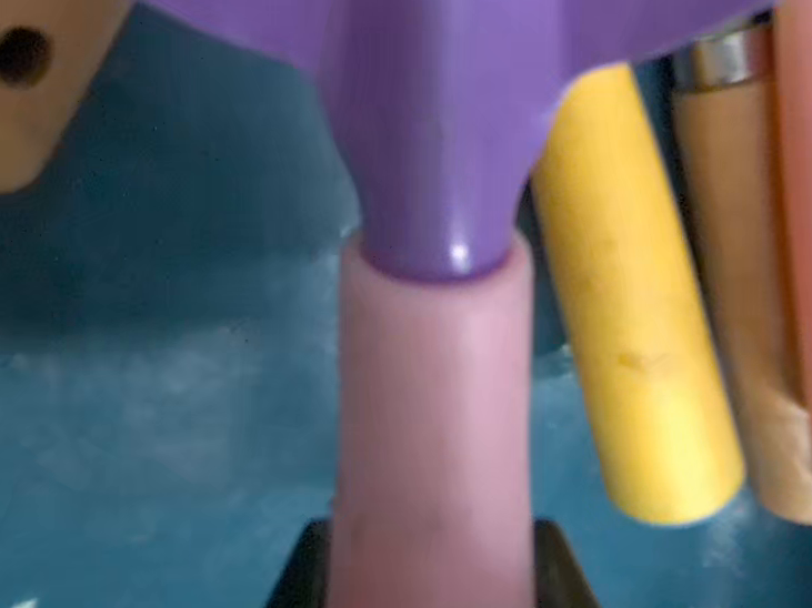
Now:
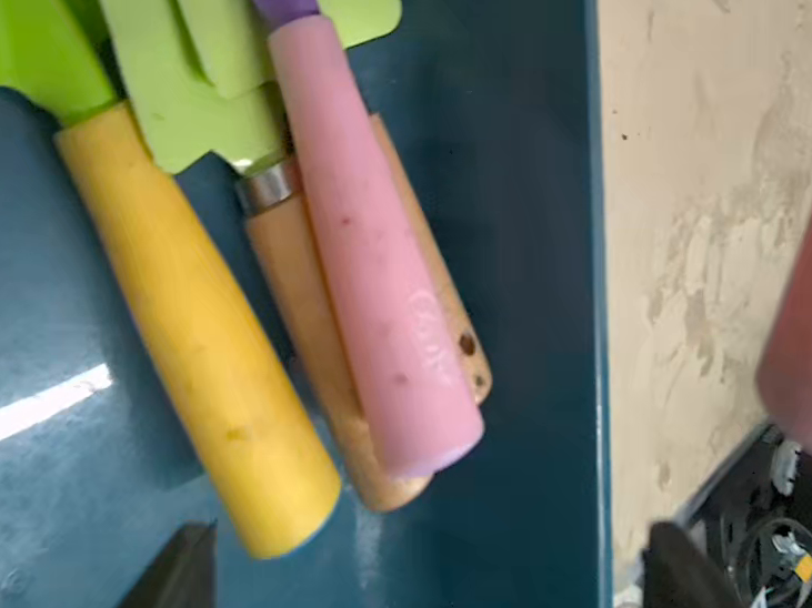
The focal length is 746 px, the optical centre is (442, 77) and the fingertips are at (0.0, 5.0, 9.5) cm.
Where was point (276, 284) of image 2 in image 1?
[701, 186]
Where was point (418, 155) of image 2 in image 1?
out of view
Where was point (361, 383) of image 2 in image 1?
out of view
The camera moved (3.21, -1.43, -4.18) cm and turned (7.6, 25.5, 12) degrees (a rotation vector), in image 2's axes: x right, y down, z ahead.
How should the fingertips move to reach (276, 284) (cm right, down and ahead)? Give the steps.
In image 1: (701, 186)
Lens distortion: small
With the camera's turn undone = (701, 186) rotated by (-7.6, -25.5, -12) degrees = (389, 261)
Parallax in x = 389 − 276 = 113 px
Pixels from centre = 389 − 442 = -53 px
Depth = (focal length × move right − pixels from centre × move ahead) ÷ parallax = (746 × 3.21 − (-53) × (-4.18)) ÷ 113 = (2394.66 − 221.54) ÷ 113 = 2173.12 ÷ 113 = 19.2 cm
Right of the camera ≈ -4.3 cm
Down from the camera ≈ 5.0 cm
From the fingertips = (right, down, depth) − fingertips = (-4.3, 5.0, 19.2) − (0.0, 5.0, 9.5) = (-4.3, 0.0, 9.7) cm
Is that point where the fingertips would close? no
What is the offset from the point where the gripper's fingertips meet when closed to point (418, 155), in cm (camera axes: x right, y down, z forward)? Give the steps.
In image 1: out of view, so can't triangulate
Estimated depth ≈ 23.3 cm
Right of the camera = (x − centre x) × depth ÷ focal length = (418 − 442) × 23.3 ÷ 746 = -0.7 cm
Down from the camera = (y − centre y) × depth ÷ focal length = (155 − 77) × 23.3 ÷ 746 = 2.4 cm
From the fingertips = (right, down, depth) − fingertips = (-0.7, 2.4, 23.3) − (0.0, 5.0, 9.5) = (-0.7, -2.6, 13.8) cm
Is that point where the fingertips would close? no
